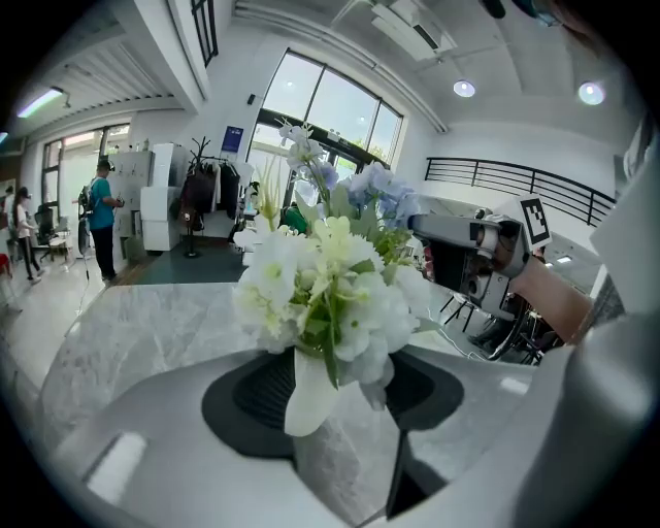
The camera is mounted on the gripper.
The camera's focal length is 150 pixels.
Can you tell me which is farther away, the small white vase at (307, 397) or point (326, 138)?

point (326, 138)

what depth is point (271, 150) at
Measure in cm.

about 256.1 centimeters

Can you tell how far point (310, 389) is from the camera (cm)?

about 26.6 centimeters

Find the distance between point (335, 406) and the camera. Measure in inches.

about 9.4 inches

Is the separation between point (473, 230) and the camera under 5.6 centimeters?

no

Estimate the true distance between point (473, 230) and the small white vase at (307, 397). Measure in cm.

about 37.3 centimeters

